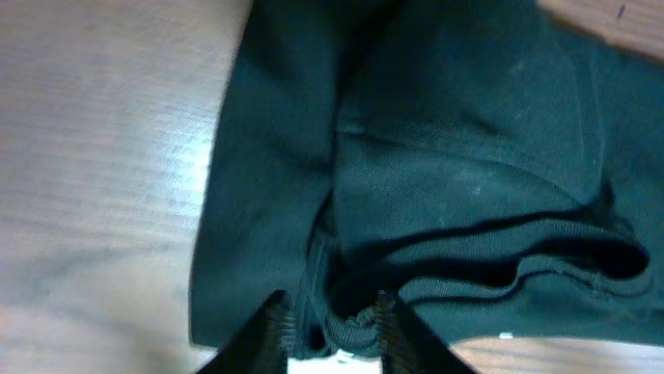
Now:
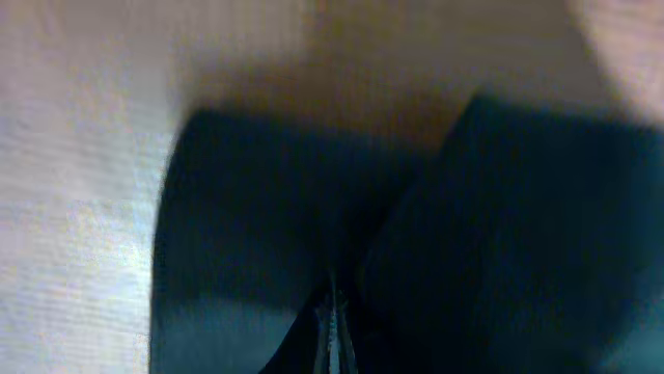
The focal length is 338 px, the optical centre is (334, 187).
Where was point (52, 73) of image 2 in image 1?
out of view
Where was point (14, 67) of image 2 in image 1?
out of view
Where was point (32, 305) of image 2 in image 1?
[132, 97]
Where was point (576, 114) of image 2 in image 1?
out of view
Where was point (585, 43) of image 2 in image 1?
out of view
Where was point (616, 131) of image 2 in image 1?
out of view
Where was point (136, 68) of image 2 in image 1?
out of view
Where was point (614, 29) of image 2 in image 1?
out of view
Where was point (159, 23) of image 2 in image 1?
out of view
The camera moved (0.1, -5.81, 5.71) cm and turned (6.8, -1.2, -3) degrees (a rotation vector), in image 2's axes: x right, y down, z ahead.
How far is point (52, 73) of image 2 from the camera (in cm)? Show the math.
In image 1: out of view, so can't triangulate
Depth: about 7.3 cm
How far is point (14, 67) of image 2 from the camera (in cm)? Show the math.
In image 1: out of view, so can't triangulate
Depth: about 7.2 cm
